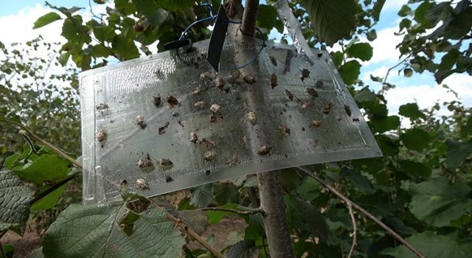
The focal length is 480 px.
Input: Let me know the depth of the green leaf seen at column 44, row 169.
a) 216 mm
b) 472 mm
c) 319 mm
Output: b) 472 mm
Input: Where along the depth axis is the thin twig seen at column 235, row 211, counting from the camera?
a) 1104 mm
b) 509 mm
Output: b) 509 mm
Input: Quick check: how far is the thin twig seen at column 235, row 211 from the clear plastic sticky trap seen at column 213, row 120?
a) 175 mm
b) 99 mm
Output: b) 99 mm
